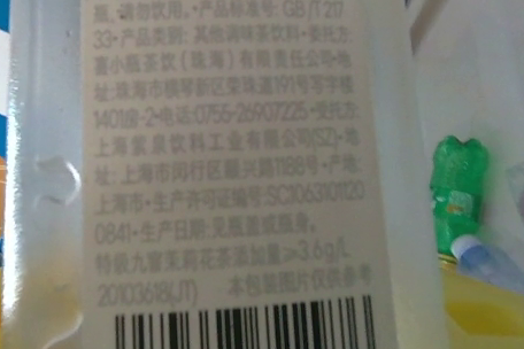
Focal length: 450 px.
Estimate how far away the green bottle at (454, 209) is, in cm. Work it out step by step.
Physical span ≈ 14.0 cm
Edges: (448, 262), (462, 142)
Span in the image = √((462 − 448)² + (262 − 142)²) = 121 px
Distance from the camera = focal length × physical span ÷ span in the image = 450 × 14.0 ÷ 121 = 52.1 cm
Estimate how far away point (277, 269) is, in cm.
5.3
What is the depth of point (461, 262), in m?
0.49
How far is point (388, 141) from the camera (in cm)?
5.8
